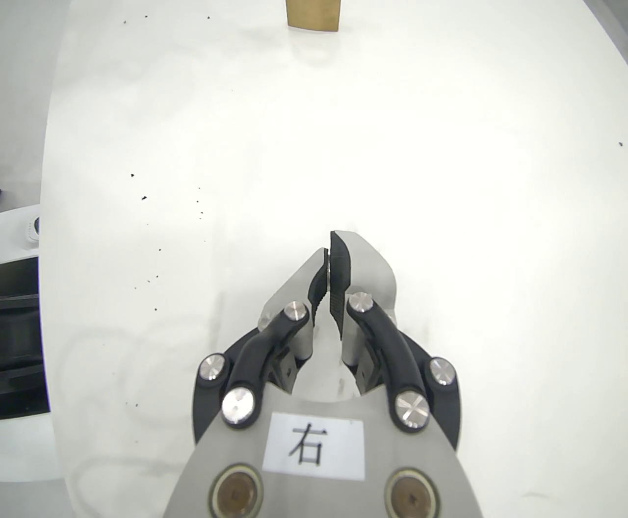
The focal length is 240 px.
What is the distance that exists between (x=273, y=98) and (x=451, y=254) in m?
0.17

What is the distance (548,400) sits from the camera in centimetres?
13.5

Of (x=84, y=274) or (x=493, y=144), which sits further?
(x=493, y=144)

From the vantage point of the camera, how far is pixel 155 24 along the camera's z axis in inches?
7.59

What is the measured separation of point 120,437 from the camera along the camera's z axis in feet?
0.41

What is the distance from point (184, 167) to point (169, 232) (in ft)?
0.16

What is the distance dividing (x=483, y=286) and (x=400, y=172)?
92 mm

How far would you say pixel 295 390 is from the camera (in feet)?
0.44

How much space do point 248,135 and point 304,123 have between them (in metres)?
0.04

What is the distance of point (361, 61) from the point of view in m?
0.18

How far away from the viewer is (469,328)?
0.14 metres

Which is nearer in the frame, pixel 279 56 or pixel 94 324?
pixel 94 324

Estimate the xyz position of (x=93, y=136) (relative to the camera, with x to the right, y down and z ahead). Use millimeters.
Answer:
(-176, -89, 168)

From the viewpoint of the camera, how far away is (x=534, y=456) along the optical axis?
0.13m

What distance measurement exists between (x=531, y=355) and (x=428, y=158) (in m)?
0.14

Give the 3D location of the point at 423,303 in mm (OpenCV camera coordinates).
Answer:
(65, 33, 145)

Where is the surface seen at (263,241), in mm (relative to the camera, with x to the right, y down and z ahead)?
(-35, -6, 151)

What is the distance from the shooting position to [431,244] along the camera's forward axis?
6.02 inches

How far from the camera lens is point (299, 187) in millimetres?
159

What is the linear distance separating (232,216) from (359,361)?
118 mm
